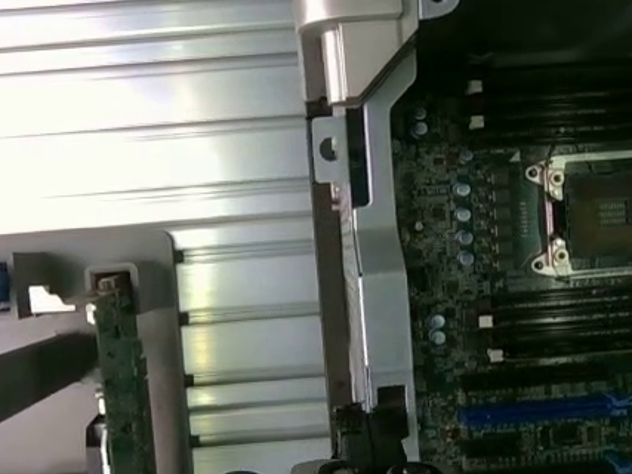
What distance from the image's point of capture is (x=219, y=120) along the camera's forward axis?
0.371 metres

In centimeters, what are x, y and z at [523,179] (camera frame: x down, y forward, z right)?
(-3.4, 35.0, 12.6)

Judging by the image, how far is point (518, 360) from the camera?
345mm

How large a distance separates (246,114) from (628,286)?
25.8 centimetres

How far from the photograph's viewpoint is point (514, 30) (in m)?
0.300

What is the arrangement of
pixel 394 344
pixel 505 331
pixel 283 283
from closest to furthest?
pixel 394 344 < pixel 505 331 < pixel 283 283

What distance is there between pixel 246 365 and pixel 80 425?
11.1 centimetres

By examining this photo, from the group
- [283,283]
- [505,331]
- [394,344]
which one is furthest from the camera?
[283,283]

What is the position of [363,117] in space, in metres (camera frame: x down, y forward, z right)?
(-0.044, 0.219, 0.018)

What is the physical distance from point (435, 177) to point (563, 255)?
0.090 meters

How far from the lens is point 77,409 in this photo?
36.8 cm

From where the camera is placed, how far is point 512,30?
11.78 inches

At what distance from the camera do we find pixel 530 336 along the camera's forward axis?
34.6cm

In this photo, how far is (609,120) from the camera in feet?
1.140

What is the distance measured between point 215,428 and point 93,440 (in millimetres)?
92

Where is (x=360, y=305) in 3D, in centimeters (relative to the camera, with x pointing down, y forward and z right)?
(2.4, 20.3, 1.6)

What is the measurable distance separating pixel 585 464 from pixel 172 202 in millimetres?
305

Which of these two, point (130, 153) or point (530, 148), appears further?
point (130, 153)

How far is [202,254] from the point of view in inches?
14.63

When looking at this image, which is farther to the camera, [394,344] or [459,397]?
[459,397]

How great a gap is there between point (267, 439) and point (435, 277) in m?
0.149

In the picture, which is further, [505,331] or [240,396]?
[240,396]

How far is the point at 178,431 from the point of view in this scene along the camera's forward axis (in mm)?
368
